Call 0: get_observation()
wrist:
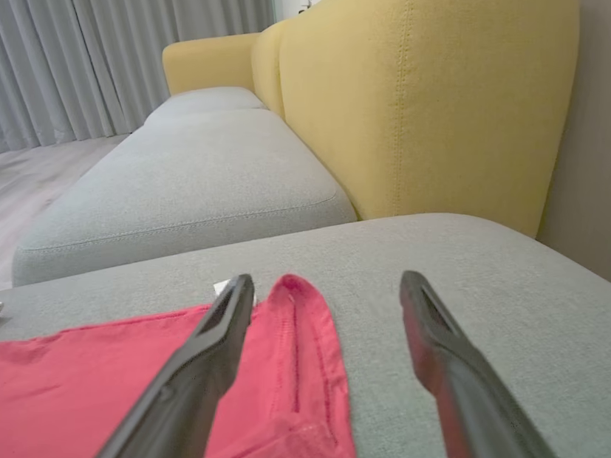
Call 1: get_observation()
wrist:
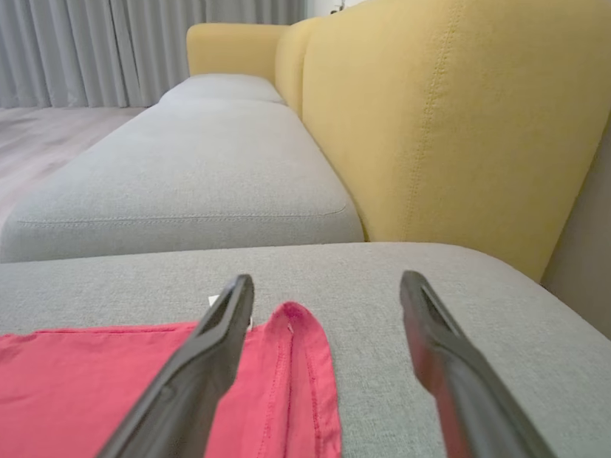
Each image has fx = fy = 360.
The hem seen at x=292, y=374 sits 8.5 inches from the camera.
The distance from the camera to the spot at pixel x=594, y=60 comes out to 17.8 inches.
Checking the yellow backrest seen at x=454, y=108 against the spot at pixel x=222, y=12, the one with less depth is the yellow backrest seen at x=454, y=108.
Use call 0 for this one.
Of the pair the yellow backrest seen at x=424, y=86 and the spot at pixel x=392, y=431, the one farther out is the yellow backrest seen at x=424, y=86.
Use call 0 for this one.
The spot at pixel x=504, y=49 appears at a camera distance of 18.8 inches.
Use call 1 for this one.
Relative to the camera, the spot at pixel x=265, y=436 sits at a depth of 6.8 inches.
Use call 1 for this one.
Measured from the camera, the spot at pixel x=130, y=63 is 126.5 inches away.
